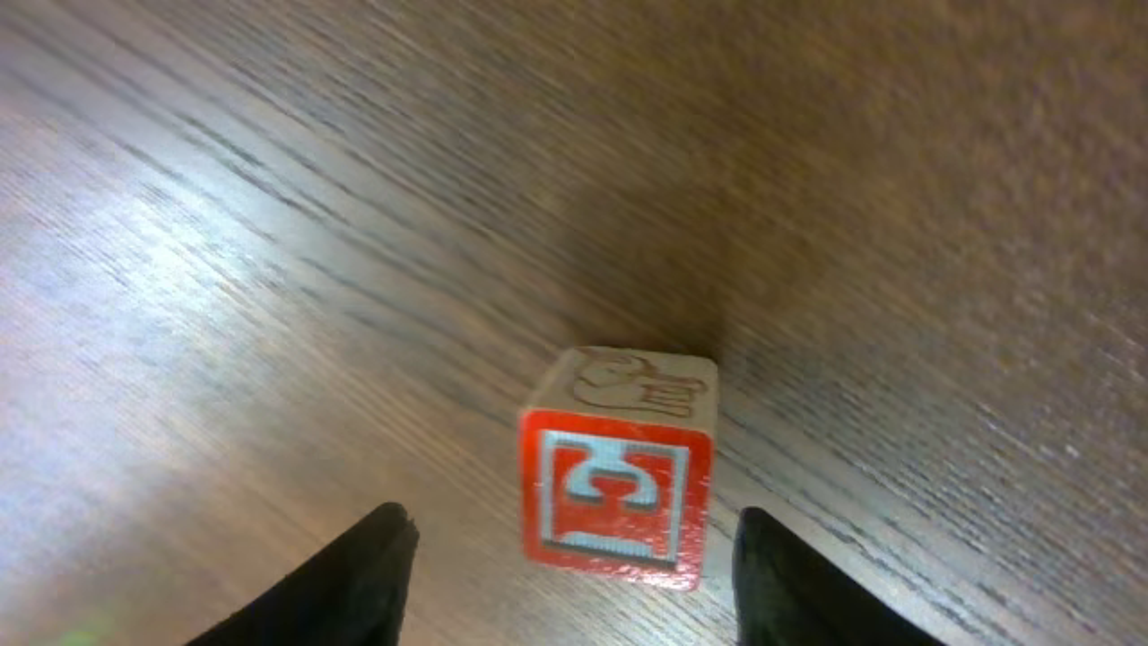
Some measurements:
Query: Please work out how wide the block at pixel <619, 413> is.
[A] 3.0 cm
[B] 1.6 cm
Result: A
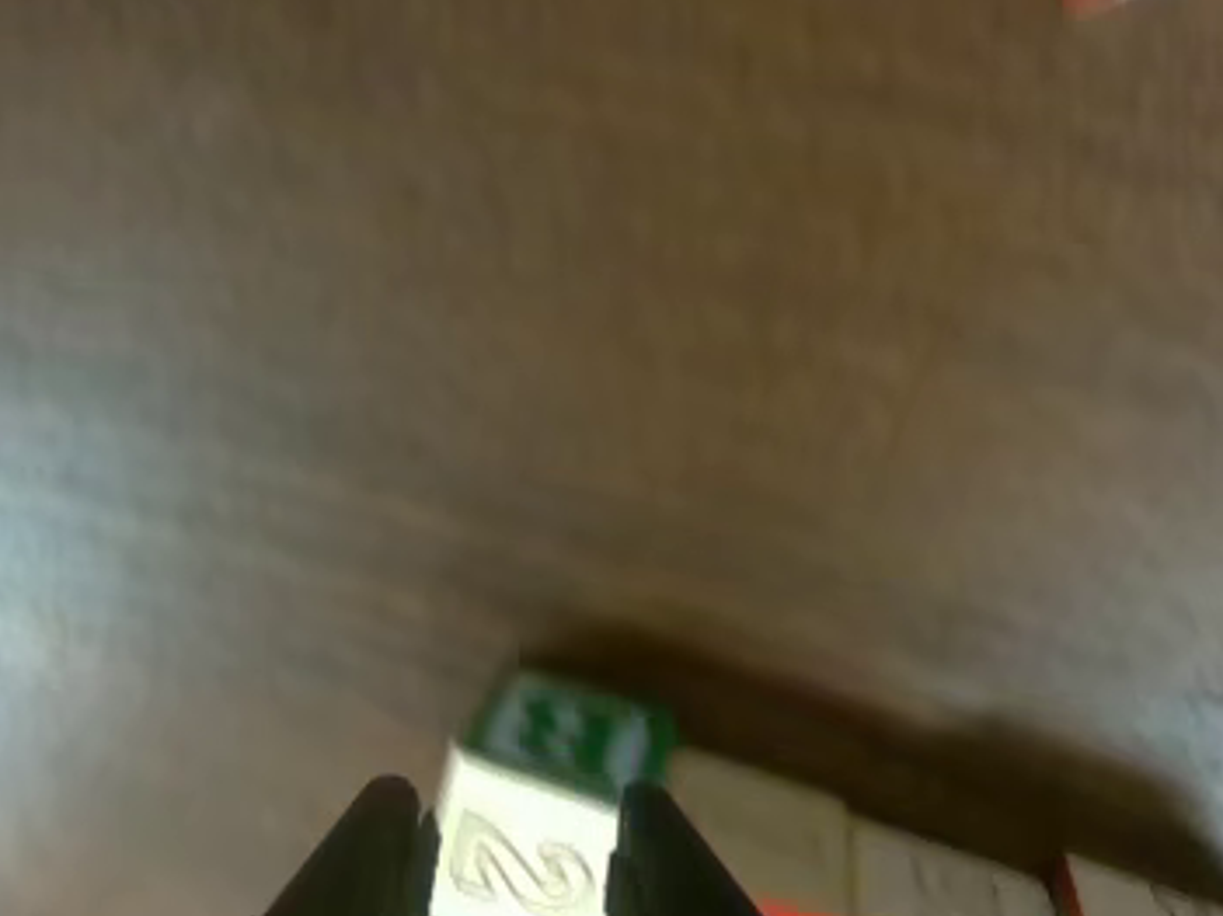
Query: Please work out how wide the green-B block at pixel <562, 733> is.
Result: 2.8 cm
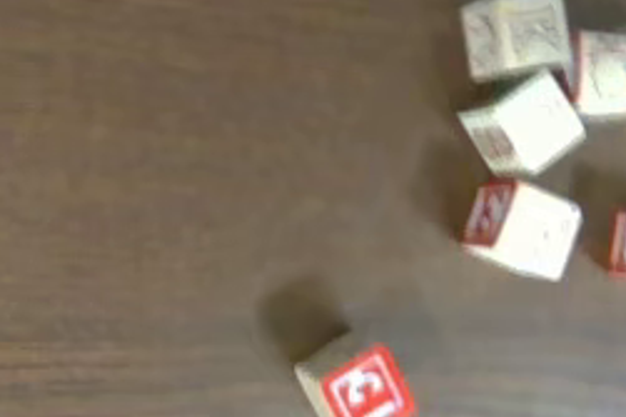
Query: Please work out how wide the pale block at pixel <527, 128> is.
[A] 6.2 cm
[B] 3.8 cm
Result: B
